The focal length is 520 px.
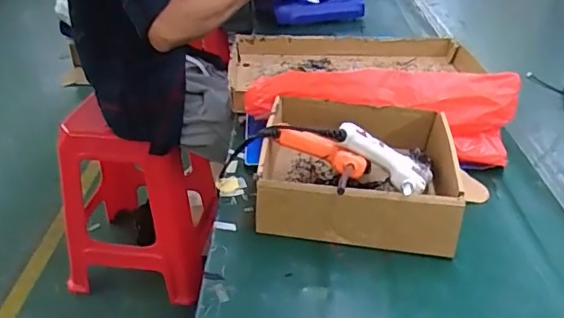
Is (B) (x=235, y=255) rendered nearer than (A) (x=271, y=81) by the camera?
Yes

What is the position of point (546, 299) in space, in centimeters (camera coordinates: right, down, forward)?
(24.6, 13.0, 48.4)

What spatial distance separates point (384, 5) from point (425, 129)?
0.698 m

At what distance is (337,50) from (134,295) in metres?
0.876

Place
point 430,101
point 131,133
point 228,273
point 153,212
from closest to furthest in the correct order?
point 228,273
point 430,101
point 131,133
point 153,212

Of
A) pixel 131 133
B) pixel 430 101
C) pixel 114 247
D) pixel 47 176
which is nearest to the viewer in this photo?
pixel 430 101

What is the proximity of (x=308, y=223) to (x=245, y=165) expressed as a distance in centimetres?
15.1

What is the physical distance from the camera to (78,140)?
3.755ft

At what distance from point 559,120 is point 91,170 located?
1227mm

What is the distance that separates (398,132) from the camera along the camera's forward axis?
26.54 inches

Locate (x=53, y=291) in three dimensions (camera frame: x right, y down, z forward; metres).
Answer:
(-0.634, 0.369, 1.446)

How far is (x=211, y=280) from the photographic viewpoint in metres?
0.490

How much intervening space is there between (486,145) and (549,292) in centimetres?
22.2

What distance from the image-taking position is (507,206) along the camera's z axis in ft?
2.010

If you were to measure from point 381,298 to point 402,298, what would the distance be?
0.79 inches

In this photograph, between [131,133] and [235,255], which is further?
[131,133]

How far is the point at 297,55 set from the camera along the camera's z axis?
0.941 metres

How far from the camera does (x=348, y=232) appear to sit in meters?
0.530

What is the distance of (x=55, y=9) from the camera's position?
2167 millimetres

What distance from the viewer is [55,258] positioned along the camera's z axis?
1.451m

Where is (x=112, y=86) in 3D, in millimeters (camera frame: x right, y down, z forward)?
(-352, -149, 1080)

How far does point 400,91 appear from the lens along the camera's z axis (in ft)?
2.138

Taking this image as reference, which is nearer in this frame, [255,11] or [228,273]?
[228,273]
